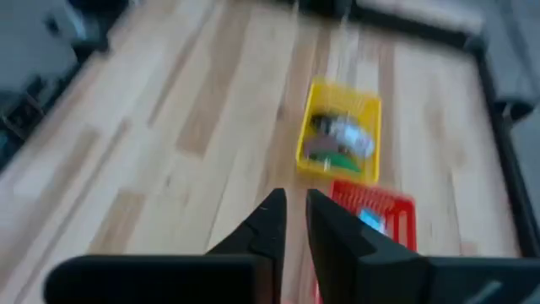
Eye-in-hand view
(1) Horizontally speaking, does the red basket located at 355,197 need to move left or right to be in the middle of the image?
Solution: left
(2) Does the red basket located at 355,197 need to move down or up in the image so that it reaches the yellow basket located at 332,98?
Solution: up
(3) Is the yellow basket located at 332,98 narrow enough to fit between gripper fingers that open to 5 centimetres? (yes/no)
Solution: no
